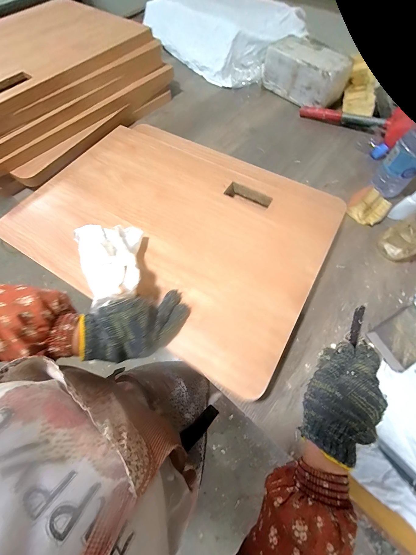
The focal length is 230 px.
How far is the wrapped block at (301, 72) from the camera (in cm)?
65.6
